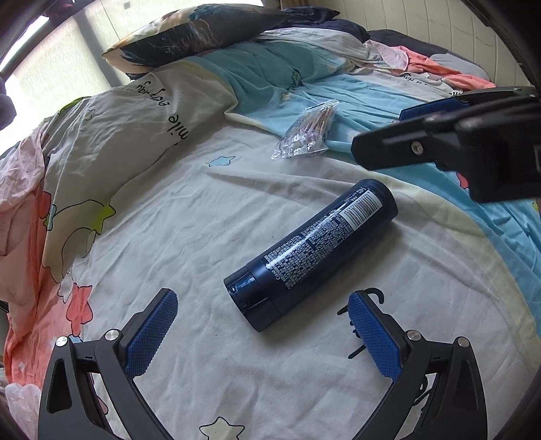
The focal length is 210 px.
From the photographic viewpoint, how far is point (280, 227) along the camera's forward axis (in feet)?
0.55

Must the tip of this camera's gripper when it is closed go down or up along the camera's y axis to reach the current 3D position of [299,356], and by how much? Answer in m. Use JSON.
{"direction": "down", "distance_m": 0.042}

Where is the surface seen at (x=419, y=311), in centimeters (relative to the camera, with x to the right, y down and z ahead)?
(10.6, 5.3, 10.3)

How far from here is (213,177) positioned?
0.744 ft

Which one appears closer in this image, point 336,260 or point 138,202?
point 336,260

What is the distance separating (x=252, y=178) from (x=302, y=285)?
0.404 ft

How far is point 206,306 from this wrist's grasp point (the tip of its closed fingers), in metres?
0.05

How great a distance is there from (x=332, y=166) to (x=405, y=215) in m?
0.08

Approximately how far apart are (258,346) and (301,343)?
0.03m

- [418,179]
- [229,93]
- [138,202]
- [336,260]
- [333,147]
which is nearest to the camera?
[336,260]

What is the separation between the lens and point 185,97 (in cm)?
26.9

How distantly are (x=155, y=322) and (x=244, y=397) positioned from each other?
78 mm

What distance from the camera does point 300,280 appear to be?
0.12 m

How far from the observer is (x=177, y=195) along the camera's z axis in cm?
22.7

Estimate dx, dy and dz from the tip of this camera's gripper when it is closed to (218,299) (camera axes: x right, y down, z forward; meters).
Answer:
(-0.032, 0.015, 0.016)

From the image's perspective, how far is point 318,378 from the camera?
100mm

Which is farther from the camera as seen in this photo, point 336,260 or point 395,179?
point 395,179

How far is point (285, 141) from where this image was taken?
0.645ft

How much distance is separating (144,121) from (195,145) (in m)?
0.09

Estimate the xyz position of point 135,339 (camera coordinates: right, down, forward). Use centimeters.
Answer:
(-5.1, 4.3, 6.4)

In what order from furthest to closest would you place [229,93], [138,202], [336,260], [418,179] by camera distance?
[229,93]
[138,202]
[418,179]
[336,260]

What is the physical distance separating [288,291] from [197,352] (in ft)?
0.27

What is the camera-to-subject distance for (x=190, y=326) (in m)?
0.14

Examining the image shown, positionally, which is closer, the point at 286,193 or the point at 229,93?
the point at 286,193

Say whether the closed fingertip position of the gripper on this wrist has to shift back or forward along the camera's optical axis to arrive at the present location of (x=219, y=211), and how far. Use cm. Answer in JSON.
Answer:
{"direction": "forward", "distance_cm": 6.5}

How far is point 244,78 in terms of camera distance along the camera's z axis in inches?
11.69

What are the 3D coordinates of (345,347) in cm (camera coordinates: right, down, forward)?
(5.1, 7.1, 10.7)
